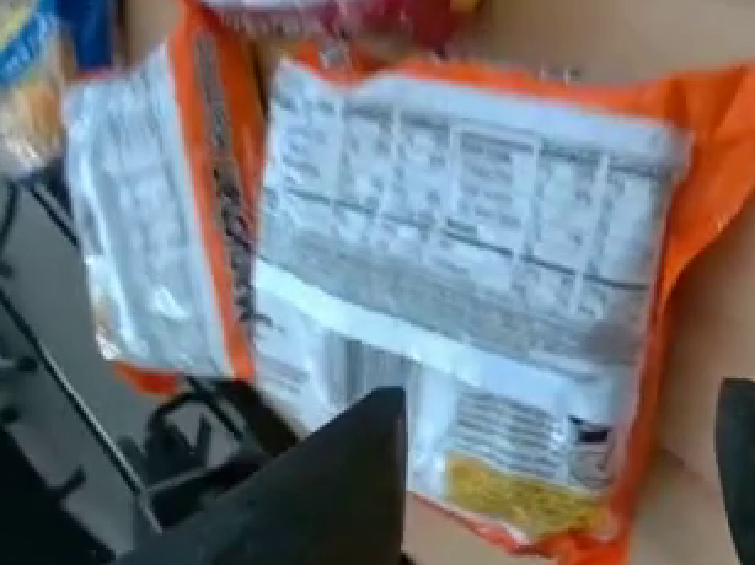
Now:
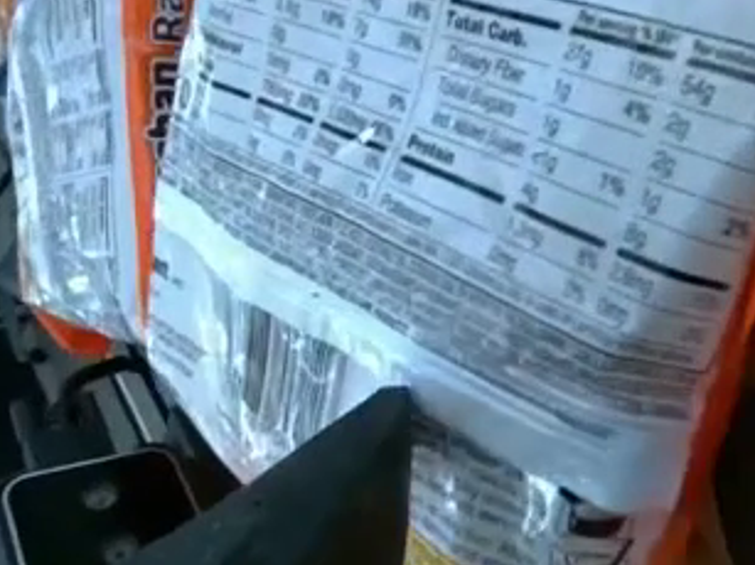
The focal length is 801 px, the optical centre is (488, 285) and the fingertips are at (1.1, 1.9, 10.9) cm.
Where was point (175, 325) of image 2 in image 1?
[282, 358]
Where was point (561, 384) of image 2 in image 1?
[564, 356]
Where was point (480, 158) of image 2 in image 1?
[493, 229]
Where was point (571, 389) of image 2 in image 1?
[569, 358]
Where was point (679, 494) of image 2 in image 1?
[638, 409]
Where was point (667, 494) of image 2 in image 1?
[631, 410]
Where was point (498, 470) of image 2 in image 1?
[529, 414]
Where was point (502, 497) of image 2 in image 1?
[535, 430]
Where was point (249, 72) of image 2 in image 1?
[326, 185]
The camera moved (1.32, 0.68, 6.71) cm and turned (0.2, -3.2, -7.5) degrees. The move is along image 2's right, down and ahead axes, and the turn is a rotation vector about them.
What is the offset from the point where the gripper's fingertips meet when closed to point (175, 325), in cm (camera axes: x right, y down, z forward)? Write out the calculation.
In image 1: (282, 358)
Lens distortion: small
With the camera's turn undone = (282, 358) rotated by (-0.2, 3.2, 7.5) degrees = (321, 336)
Disparity in x = 321 − 175 = 146 px
Pixels from centre = 321 − 488 = -167 px
Depth = (focal length × move right − pixels from centre × move ahead) ÷ disparity = (801 × 1.32 − (-167) × 6.71) ÷ 146 = (1057.32 − (-1120.57)) ÷ 146 = 2177.89 ÷ 146 = 14.9 cm
Right of the camera = (x − centre x) × depth ÷ focal length = (175 − 488) × 14.9 ÷ 801 = -5.8 cm
Down from the camera = (y − centre y) × depth ÷ focal length = (325 − 285) × 14.9 ÷ 801 = 0.7 cm
Offset = (right, down, depth) − fingertips = (-5.8, 0.7, 14.9) − (1.1, 1.9, 10.9) = (-6.9, -1.2, 4.0) cm
Between the fingers? no
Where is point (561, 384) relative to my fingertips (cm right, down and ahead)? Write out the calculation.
In image 1: (564, 356)
Lens distortion: small
With the camera's turn undone = (564, 356) rotated by (-0.2, 3.2, 7.5) degrees = (599, 372)
Disparity in x = 599 − 561 = 38 px
Pixels from centre = 599 − 488 = 111 px
Depth = (focal length × move right − pixels from centre × move ahead) ÷ disparity = (801 × 1.32 − 111 × 6.71) ÷ 38 = (1057.32 − 744.81) ÷ 38 = 312.51 ÷ 38 = 8.2 cm
Right of the camera = (x − centre x) × depth ÷ focal length = (561 − 488) × 8.2 ÷ 801 = 0.7 cm
Down from the camera = (y − centre y) × depth ÷ focal length = (384 − 285) × 8.2 ÷ 801 = 1.0 cm
Offset = (right, down, depth) − fingertips = (0.7, 1.0, 8.2) − (1.1, 1.9, 10.9) = (-0.4, -0.9, -2.7) cm
Between the fingers? maybe
